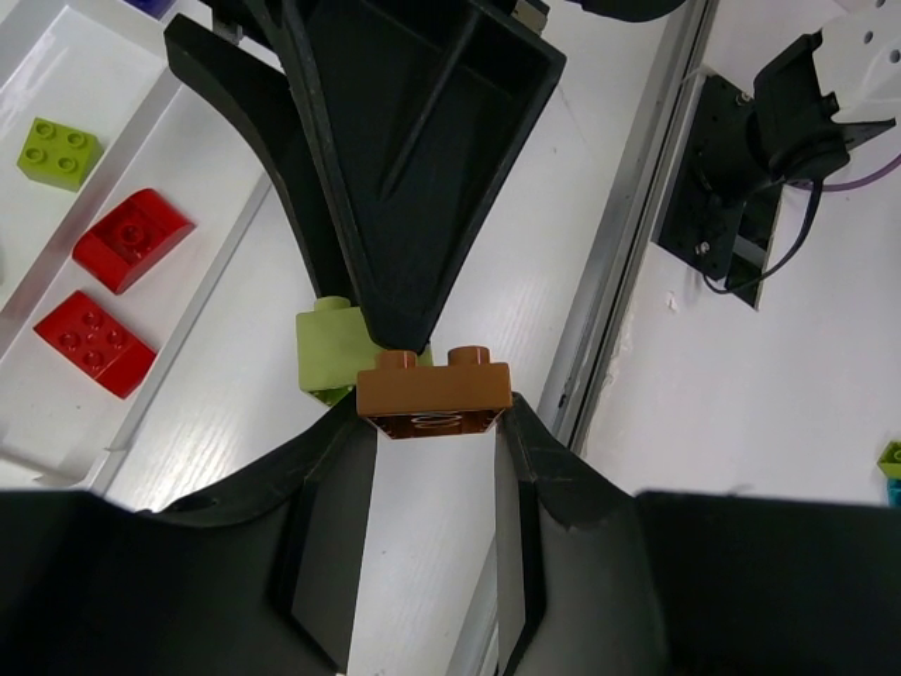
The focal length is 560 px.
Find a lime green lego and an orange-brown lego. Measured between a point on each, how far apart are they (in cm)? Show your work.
Lime green lego: at (61, 155), depth ~ 31.3 cm
Orange-brown lego: at (411, 400), depth ~ 11.3 cm
Offset in the image plane ~ 24.6 cm
Depth offset = 31.3 - 11.3 = 20.0 cm
Distance = sqrt(offset in the image plane**2 + depth offset**2) = sqrt(24.6**2 + 20.0**2) = 31.7 cm
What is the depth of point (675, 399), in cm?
45.5
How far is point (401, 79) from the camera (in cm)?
13.1
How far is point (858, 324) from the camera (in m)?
0.55
